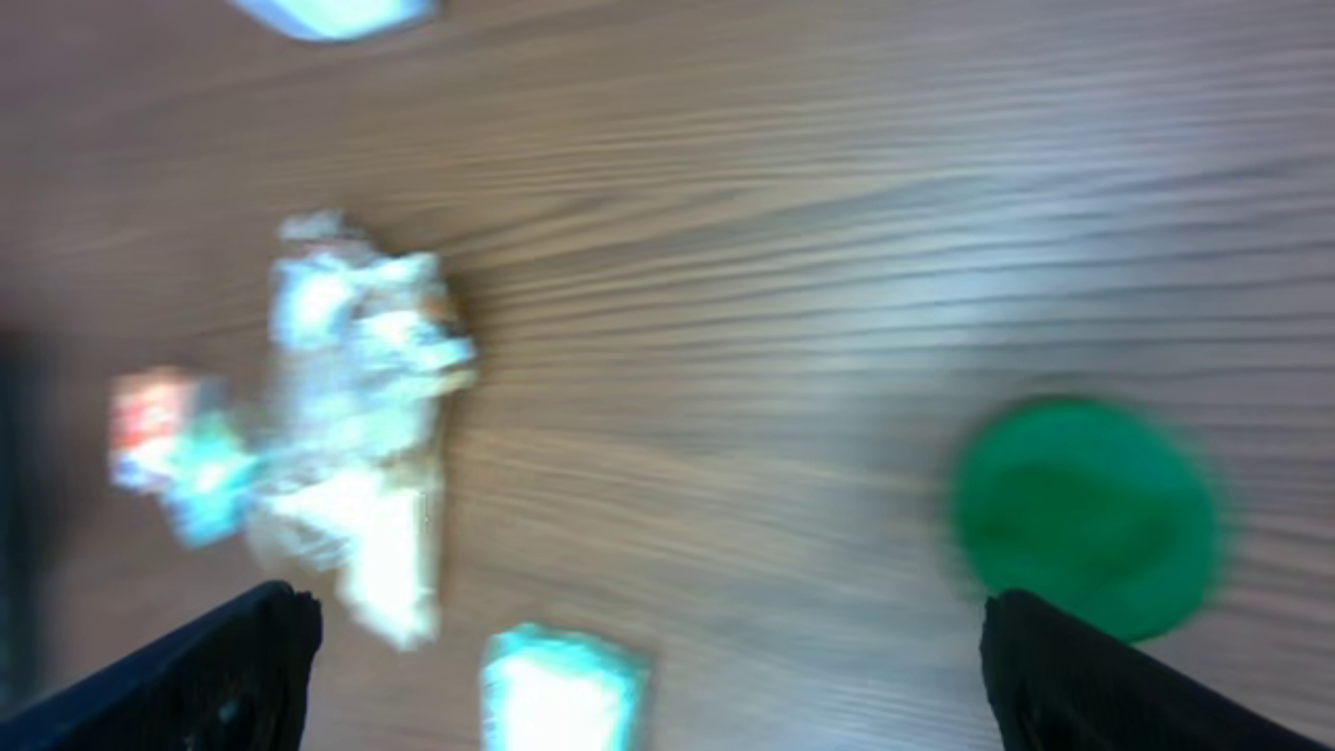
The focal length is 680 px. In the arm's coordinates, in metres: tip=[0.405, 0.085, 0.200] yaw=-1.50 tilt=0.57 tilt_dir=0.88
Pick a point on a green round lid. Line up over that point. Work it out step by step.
Green round lid: at (1081, 493)
Where the gripper would land: (871, 436)
Offset right in the image ≈ 0.075 m
Offset up in the image ≈ -0.015 m
Image right, in the arm's axes = (cos(yaw), sin(yaw)) = (cos(-1.50), sin(-1.50)) = (0.071, -0.997)
Image up, in the arm's axes = (-sin(yaw), cos(yaw)) = (0.997, 0.071)
Move = offset right * image right + offset up * image up = 0.075 * (0.071, -0.997) + (-0.015) * (0.997, 0.071) = (-0.010, -0.076) m
Goal = tip + move = (0.405, 0.085) + (-0.010, -0.076) = (0.395, 0.009) m
Length of the move = sqrt((-0.010)^2 + (-0.076)^2) = 0.077 m
Lined up already (within 0.02 m)? 0.077 >= 0.02, so no
